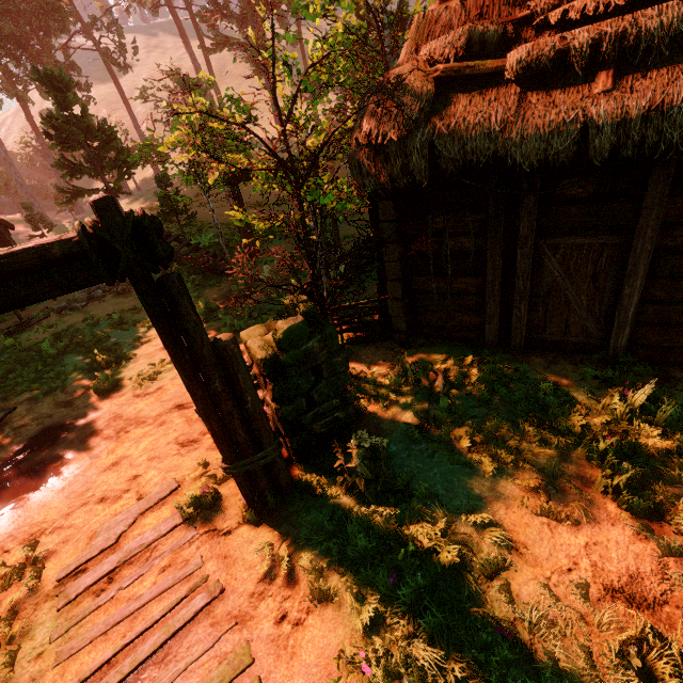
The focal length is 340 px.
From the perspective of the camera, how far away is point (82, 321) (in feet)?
36.9

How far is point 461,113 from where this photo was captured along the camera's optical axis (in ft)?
14.5

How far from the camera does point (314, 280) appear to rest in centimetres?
514

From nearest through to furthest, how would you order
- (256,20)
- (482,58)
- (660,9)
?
(660,9), (482,58), (256,20)

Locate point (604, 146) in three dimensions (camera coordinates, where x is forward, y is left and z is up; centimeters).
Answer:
(383, -295, 218)

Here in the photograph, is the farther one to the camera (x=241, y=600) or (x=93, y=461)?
(x=93, y=461)

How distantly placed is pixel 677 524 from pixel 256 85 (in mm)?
76489

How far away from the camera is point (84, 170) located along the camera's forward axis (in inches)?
748

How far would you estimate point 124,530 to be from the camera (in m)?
4.44

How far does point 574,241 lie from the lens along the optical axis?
5.07 metres

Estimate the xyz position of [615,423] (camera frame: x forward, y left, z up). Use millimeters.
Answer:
(4250, -3407, -1016)

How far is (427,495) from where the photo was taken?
388 cm

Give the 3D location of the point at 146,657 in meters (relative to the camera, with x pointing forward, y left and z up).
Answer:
(3.20, 1.83, -2.97)

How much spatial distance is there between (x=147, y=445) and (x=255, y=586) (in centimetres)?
339

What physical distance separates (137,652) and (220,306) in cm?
909

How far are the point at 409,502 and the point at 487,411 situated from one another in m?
1.93

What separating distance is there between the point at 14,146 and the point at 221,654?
7389cm

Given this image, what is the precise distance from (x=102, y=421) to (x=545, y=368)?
8128 mm

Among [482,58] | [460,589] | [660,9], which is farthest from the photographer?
[482,58]

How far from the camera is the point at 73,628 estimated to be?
3570mm

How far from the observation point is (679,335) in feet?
16.3

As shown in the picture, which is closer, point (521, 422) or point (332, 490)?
point (332, 490)
